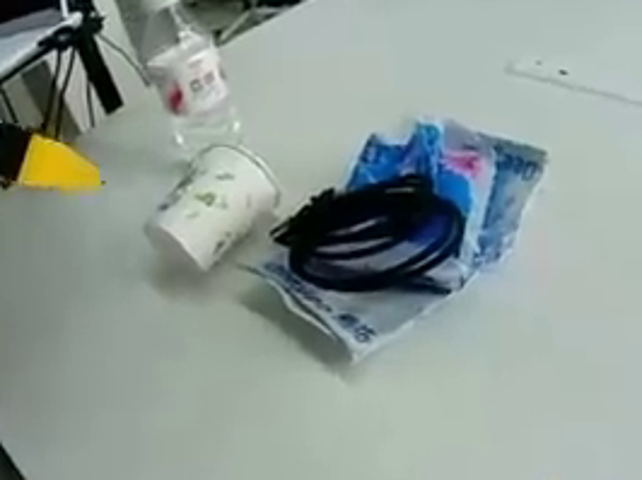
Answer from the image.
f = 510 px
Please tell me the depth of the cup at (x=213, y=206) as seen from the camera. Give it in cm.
33.3 centimetres or so.

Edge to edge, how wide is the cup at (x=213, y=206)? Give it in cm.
That'd be about 5.8 centimetres.

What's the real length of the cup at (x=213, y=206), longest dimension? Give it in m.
Around 0.092 metres long.

